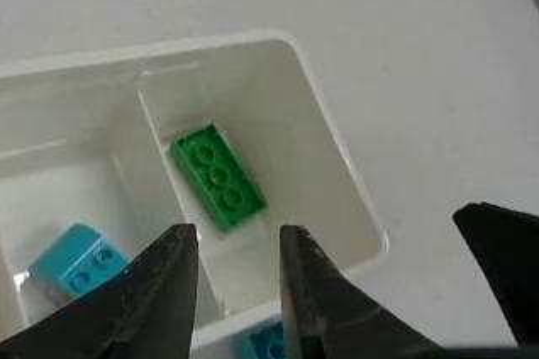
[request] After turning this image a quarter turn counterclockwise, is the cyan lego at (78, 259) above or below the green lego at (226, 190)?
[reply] below
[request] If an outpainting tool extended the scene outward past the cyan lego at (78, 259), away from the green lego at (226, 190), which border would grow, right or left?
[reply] left
